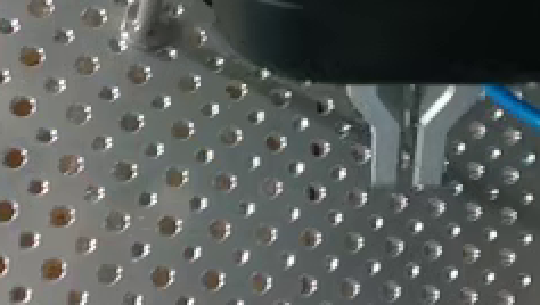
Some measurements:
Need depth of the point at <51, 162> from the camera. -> 28.2cm.
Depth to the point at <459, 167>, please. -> 32.6cm.
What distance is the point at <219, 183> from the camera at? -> 29.9cm.
